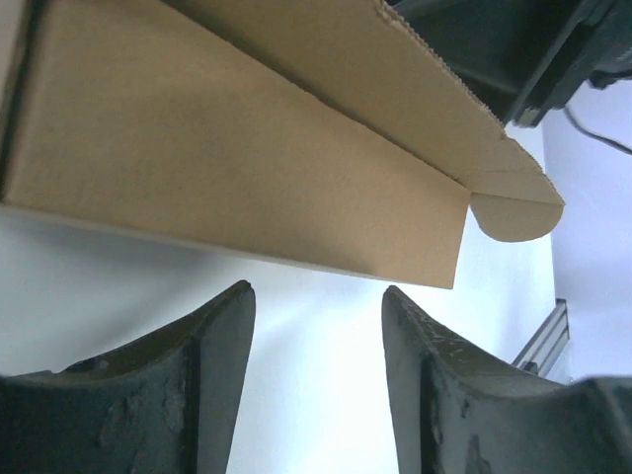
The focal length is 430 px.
camera depth of the box seen at (212, 148) (centimeters) ... 10.0
est. distance the point at (532, 342) to the box seen at (212, 148) (centimeters) ... 56.5
camera depth of the point at (299, 62) (centimeters) ... 10.5
the point at (54, 344) distance from lens (centimeters) ... 15.9
viewer distance to the point at (194, 39) (centimeters) ... 9.4
